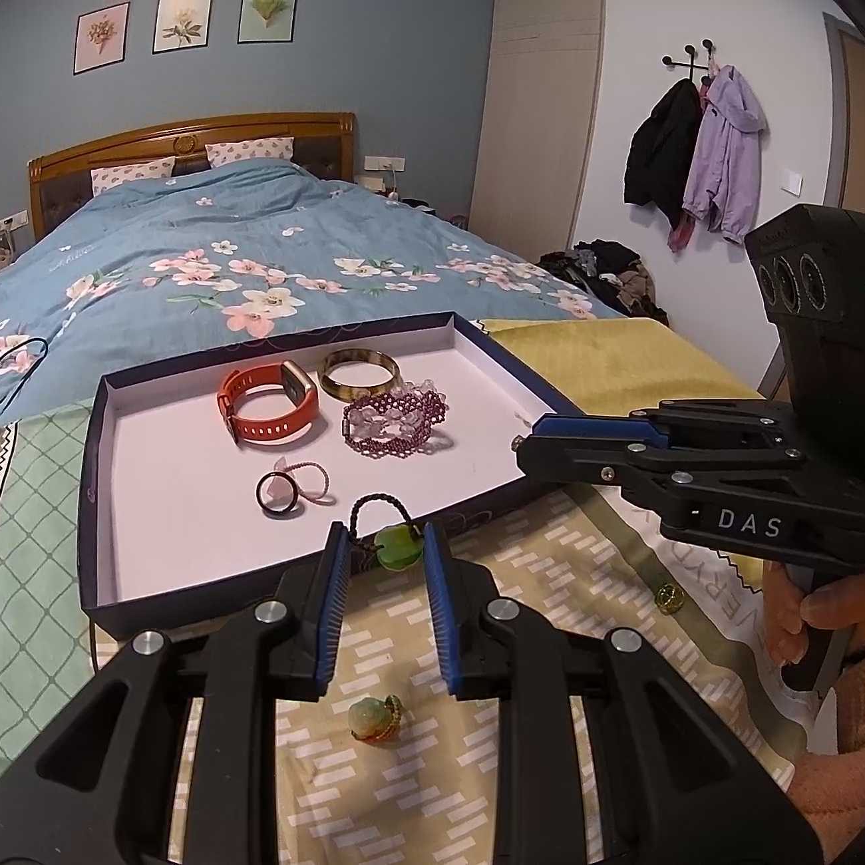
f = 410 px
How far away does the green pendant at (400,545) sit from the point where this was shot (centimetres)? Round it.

12 centimetres

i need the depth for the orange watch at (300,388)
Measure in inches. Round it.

10 inches

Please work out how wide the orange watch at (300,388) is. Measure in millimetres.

62 millimetres

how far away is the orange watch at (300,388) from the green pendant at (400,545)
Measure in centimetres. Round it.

16 centimetres

